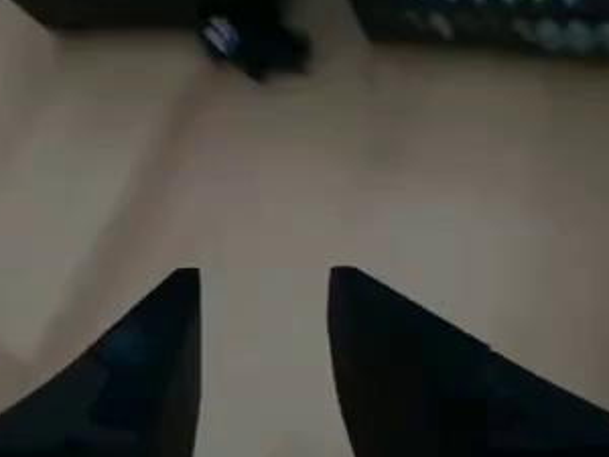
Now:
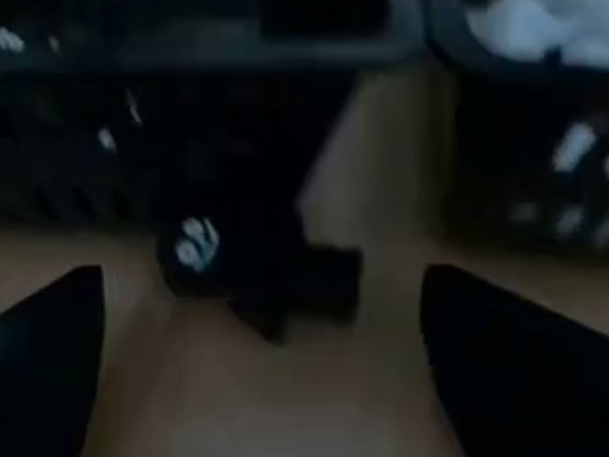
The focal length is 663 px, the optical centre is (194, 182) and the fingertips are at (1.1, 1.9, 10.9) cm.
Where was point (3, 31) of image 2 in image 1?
out of view
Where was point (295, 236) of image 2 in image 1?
[275, 28]
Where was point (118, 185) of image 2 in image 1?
[177, 0]
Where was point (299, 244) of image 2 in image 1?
[277, 32]
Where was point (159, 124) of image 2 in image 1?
out of view
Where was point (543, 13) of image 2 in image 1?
out of view
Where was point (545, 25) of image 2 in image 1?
out of view
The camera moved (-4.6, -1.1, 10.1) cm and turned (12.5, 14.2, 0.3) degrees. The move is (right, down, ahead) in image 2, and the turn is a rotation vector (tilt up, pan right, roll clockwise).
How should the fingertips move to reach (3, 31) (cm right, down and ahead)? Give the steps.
Match in image 1: out of view, so can't triangulate
Depth ≈ 16.8 cm
Right of the camera = (x - centre x) · depth / focal length = (3 - 194) · 16.8 / 663 = -4.8 cm
Down from the camera = (y - centre y) · depth / focal length = (31 - 182) · 16.8 / 663 = -3.8 cm
From the fingertips = (right, down, depth) - fingertips = (-4.8, -3.8, 16.8) - (1.1, 1.9, 10.9) = (-5.9, -5.7, 5.9) cm
Would closing now pinch that exact spot? no
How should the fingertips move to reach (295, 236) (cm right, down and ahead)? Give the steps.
Match in image 1: (275, 28)
Lens distortion: small
Corrected for the turn = (275, 28) rotated by (-12.5, -14.2, -0.3) degrees = (109, 176)
Disparity in x = 109 - 295 = -186 px
Pixels from centre = 109 - 194 = -85 px
Depth = (focal length · move right - pixels from centre · move ahead) / disparity = (663 · (-4.6) - (-85) · 10.1) / (-186) = (-3049.8 - (-858.5)) / (-186) = -2191.3 / (-186) = 11.8 cm
Right of the camera = (x - centre x) · depth / focal length = (295 - 194) · 11.8 / 663 = 1.8 cm
Down from the camera = (y - centre y) · depth / focal length = (236 - 182) · 11.8 / 663 = 1.0 cm
From the fingertips = (right, down, depth) - fingertips = (1.8, 1.0, 11.8) - (1.1, 1.9, 10.9) = (0.7, -0.9, 0.9) cm
Would closing now pinch that exact spot? maybe
